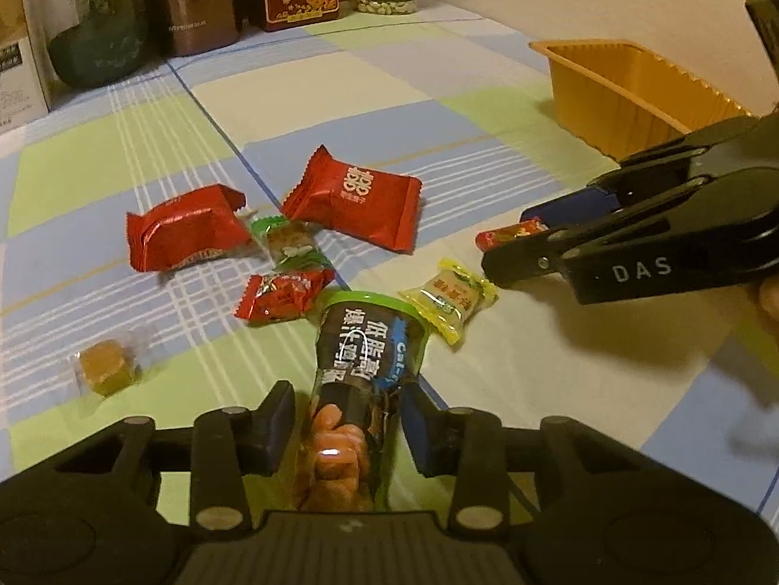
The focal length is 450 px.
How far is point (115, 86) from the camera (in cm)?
39.6
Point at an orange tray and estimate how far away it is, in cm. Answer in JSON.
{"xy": [621, 96], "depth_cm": 24.6}
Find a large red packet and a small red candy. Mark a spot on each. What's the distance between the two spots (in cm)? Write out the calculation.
Large red packet: pixel (373, 206), depth ≈ 22.1 cm
Small red candy: pixel (273, 297), depth ≈ 19.1 cm
Gap across the image ≈ 6.3 cm
Depth gap = 22.1 - 19.1 = 3.0 cm
Straight-line distance = sqrt(gap across the image^2 + depth gap^2) = sqrt(6.3^2 + 3.0^2) = 7.0 cm
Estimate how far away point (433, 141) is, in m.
0.303
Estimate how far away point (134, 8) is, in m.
0.372
